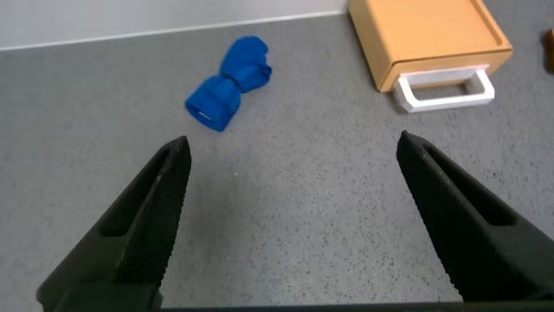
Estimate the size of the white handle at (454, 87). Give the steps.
Physical span ≈ 15.2 cm
Edge pixels: (396, 94), (491, 83)
Span in pixels = √((491 − 396)² + (94 − 83)²) = 96 px
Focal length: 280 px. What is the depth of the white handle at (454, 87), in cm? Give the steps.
Depth = focal length × physical span / span in pixels = 280 × 15.2 / 96 = 44.3 cm
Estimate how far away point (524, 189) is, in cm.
41.4
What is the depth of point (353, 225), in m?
0.394
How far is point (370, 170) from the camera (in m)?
0.428
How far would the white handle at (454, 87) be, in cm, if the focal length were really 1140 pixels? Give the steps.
Depth = focal length × physical span / span in pixels = 1140 × 15.2 / 96 = 180.5 cm
